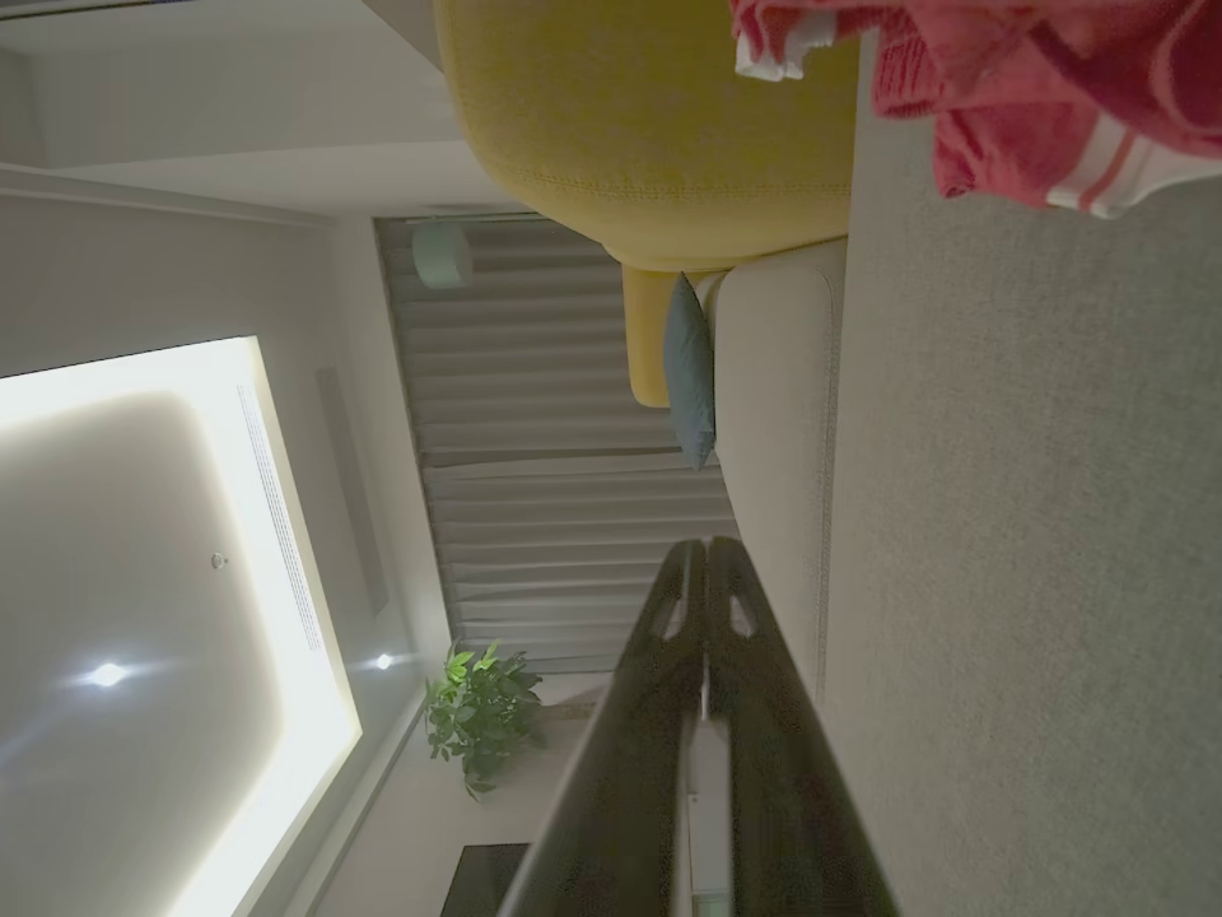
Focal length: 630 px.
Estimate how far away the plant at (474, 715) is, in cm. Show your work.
Real size ≈ 69.8 cm
Edges: (432, 754), (525, 671)
Size in pixels = √((525 − 432)² + (754 − 671)²) = 125 px
Depth = focal length × real size ÷ size in pixels = 630 × 69.8 ÷ 125 = 351.8 cm
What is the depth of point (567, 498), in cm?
408.7
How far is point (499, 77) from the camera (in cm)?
47.8
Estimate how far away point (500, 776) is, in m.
3.592
